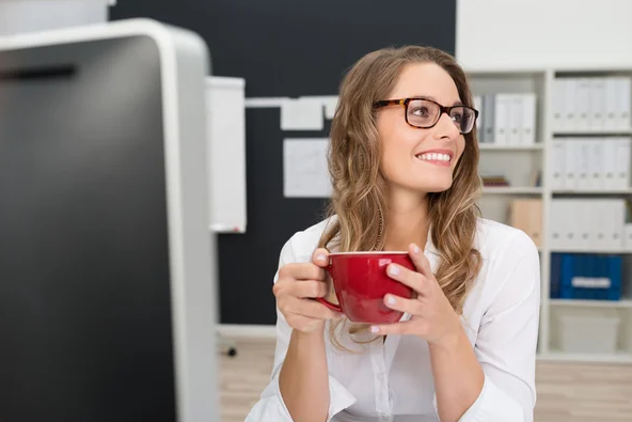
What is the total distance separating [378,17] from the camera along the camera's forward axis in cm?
413

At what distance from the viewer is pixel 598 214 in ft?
12.1

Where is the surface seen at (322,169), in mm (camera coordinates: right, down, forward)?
(52, -314, 4192)

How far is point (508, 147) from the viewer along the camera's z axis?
383cm

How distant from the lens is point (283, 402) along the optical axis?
1.05m

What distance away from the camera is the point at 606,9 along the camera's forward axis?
3968 mm

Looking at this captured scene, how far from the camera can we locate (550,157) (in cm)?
372

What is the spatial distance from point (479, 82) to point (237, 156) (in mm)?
1860

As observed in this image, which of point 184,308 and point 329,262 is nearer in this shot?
point 184,308

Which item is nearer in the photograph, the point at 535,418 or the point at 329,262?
the point at 329,262

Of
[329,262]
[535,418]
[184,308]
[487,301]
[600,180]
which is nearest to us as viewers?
[184,308]

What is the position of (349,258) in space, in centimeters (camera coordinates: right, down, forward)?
(4, 6, 71)

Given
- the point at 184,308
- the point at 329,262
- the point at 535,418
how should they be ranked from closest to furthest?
1. the point at 184,308
2. the point at 329,262
3. the point at 535,418

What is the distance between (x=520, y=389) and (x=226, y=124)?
3.36 m

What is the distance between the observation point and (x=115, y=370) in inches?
13.7

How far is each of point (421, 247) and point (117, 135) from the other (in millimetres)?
1025

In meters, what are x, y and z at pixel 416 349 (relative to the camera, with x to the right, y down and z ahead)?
(0.21, 0.29, 1.17)

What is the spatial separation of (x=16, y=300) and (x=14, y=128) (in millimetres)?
110

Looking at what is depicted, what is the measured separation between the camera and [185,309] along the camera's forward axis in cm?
33

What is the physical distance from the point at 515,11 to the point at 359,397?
3692 millimetres

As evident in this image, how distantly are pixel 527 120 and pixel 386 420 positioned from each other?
3.10m

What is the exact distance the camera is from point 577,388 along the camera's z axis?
3248 millimetres

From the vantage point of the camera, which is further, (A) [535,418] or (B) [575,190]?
(B) [575,190]
